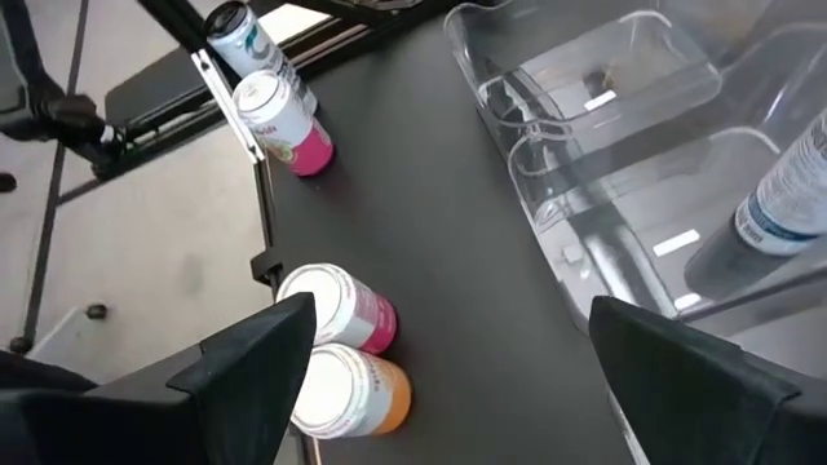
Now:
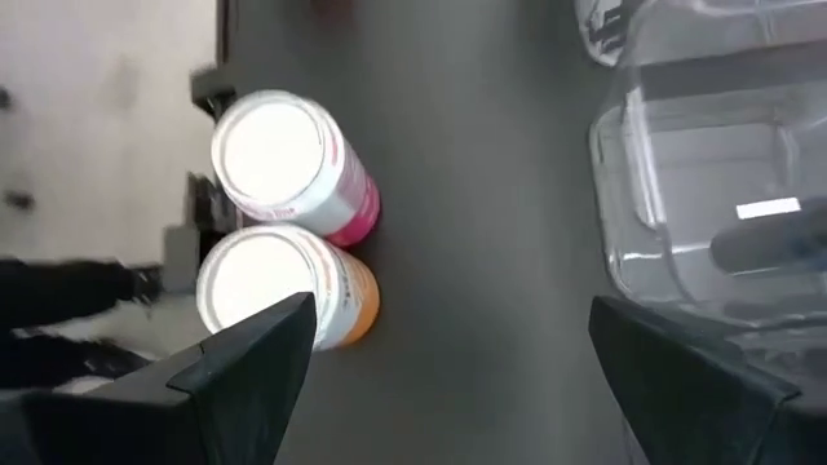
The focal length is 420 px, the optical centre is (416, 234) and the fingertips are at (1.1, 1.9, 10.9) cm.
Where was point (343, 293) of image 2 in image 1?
[372, 380]
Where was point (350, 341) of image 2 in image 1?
[392, 426]
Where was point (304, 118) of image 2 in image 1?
[326, 275]
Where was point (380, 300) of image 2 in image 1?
[412, 390]
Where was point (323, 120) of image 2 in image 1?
[338, 273]
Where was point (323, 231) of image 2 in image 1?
[356, 344]
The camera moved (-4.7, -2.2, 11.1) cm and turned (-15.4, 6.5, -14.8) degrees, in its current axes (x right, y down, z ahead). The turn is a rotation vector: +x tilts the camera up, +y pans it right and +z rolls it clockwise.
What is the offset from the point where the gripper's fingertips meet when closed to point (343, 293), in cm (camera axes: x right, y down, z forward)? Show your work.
Same point in image 1: (372, 380)
Lens distortion: small
Without the rotation = (372, 380) rotated by (15.4, -6.5, 14.8) degrees = (306, 243)
Shift in y = 243 − 293 = -50 px
Pixels from centre = 243 − 234 = 9 px
Depth = (focal length × move down − pixels from centre × move ahead) / shift = (420 × (-2.2) − 9 × 11.1) / (-50) = (-924 − 99.9) / (-50) = -1023.9 / (-50) = 20.5 cm
Right of the camera = (x − centre x) × depth / focal length = (343 − 416) × 20.5 / 420 = -3.6 cm
Down from the camera = (y − centre y) × depth / focal length = (293 − 234) × 20.5 / 420 = 2.9 cm
Offset = (right, down, depth) − fingertips = (-3.6, 2.9, 20.5) − (1.1, 1.9, 10.9) = (-4.7, 1.0, 9.6) cm
Between the fingers? no
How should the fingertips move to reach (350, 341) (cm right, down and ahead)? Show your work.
Same point in image 1: (392, 426)
Lens distortion: small
Without the rotation = (392, 426) rotated by (15.4, -6.5, 14.8) degrees = (316, 288)
Shift in y = 288 − 341 = -53 px
Pixels from centre = 288 − 234 = 54 px
Depth = (focal length × move down − pixels from centre × move ahead) / shift = (420 × (-2.2) − 54 × 11.1) / (-53) = (-924 − 599.4) / (-53) = -1523.4 / (-53) = 28.7 cm
Right of the camera = (x − centre x) × depth / focal length = (350 − 416) × 28.7 / 420 = -4.5 cm
Down from the camera = (y − centre y) × depth / focal length = (341 − 234) × 28.7 / 420 = 7.3 cm
Offset = (right, down, depth) − fingertips = (-4.5, 7.3, 28.7) − (1.1, 1.9, 10.9) = (-5.6, 5.4, 17.8) cm
Between the fingers? no
